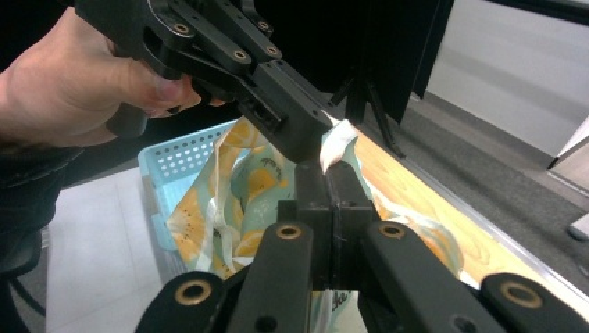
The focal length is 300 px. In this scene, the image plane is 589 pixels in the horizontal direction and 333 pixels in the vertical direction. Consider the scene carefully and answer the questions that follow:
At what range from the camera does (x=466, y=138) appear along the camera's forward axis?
1.612 metres

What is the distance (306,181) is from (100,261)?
461mm

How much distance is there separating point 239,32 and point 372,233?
108mm

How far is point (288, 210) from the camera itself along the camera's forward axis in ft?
0.282

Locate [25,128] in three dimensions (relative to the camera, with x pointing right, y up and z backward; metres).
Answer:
(-0.155, 0.022, -0.173)

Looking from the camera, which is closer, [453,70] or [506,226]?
[506,226]

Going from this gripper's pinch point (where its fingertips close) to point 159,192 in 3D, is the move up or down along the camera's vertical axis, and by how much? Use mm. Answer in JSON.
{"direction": "down", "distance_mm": 34}

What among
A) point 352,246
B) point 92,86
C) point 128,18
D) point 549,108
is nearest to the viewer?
point 352,246

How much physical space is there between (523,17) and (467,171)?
69.7 centimetres

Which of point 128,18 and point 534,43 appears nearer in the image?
point 128,18

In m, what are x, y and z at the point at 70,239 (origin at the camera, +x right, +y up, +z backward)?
(-0.342, -0.112, -0.458)

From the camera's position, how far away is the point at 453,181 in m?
1.392

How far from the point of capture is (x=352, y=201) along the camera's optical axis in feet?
0.262

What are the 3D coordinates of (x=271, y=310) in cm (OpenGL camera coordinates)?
(-0.4, -2.3, -4.8)

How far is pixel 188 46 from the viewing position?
11.2cm

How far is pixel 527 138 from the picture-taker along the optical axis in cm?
146.0

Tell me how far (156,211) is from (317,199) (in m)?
0.365

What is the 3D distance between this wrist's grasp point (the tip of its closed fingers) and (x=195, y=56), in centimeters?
6.6

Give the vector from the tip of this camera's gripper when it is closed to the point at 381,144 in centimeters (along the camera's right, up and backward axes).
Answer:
(45.9, 12.0, -150.6)

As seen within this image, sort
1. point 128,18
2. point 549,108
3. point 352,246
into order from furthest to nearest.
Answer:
point 549,108
point 128,18
point 352,246

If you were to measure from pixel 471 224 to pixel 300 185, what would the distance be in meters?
0.501

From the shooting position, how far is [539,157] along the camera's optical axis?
4.695 feet

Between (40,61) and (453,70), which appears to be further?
(453,70)

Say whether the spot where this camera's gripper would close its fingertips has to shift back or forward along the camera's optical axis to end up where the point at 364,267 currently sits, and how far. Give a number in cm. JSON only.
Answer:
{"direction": "back", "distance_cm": 3.9}

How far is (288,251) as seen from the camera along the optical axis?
6.2 centimetres

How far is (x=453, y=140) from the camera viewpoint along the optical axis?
1605 mm

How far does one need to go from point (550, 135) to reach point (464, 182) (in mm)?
446
